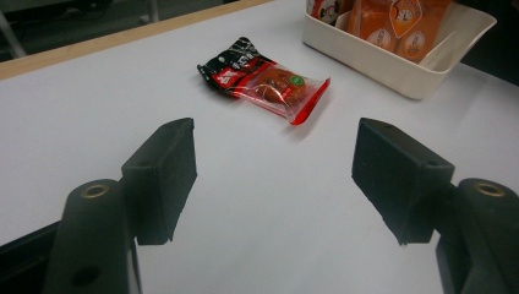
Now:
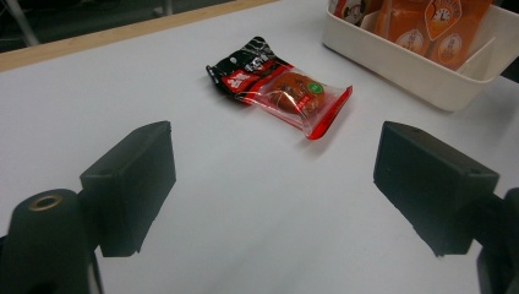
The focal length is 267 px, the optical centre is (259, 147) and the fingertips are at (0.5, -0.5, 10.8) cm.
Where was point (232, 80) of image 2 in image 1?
[221, 76]
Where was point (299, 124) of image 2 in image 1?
[283, 113]
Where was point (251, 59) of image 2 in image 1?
[238, 58]
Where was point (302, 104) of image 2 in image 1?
[286, 95]
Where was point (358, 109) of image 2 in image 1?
[336, 98]
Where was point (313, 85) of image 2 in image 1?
[295, 78]
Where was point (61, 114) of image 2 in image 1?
[68, 114]
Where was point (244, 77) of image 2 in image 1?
[232, 74]
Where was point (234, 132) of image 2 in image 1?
[226, 123]
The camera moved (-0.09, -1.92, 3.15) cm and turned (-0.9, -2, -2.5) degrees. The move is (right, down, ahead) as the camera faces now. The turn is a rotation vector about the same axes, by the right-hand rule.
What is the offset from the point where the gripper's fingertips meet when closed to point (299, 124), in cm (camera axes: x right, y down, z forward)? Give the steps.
In image 1: (283, 113)
Lens distortion: small
With the camera's turn undone = (283, 113) rotated by (0.9, 2, 2.5) degrees = (294, 110)
Disparity in y = 110 − 124 = -14 px
Pixels from centre = 110 − 147 = -37 px
Depth = (focal length × move down − pixels from centre × move ahead) / disparity = (267 × (-1.92) − (-37) × 3.15) / (-14) = (-512.64 − (-116.55)) / (-14) = -396.09 / (-14) = 28.3 cm
Right of the camera = (x − centre x) × depth / focal length = (299 − 259) × 28.3 / 267 = 4.2 cm
Down from the camera = (y − centre y) × depth / focal length = (124 − 147) × 28.3 / 267 = -2.4 cm
Offset = (right, down, depth) − fingertips = (4.2, -2.4, 28.3) − (0.5, -0.5, 10.8) = (3.7, -1.9, 17.5) cm
Between the fingers? no
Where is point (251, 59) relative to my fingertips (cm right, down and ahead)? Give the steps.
In image 1: (238, 58)
Lens distortion: small
With the camera's turn undone = (238, 58) rotated by (0.9, 2, 2.5) degrees = (251, 53)
Disparity in y = 53 − 59 = -6 px, too small to triangulate
Estimated depth ≈ 33.5 cm
Right of the camera = (x − centre x) × depth / focal length = (251 − 259) × 33.5 / 267 = -1.0 cm
Down from the camera = (y − centre y) × depth / focal length = (59 − 147) × 33.5 / 267 = -11.0 cm
Offset = (right, down, depth) − fingertips = (-1.0, -11.0, 33.5) − (0.5, -0.5, 10.8) = (-1.5, -10.5, 22.7) cm
Between the fingers? no
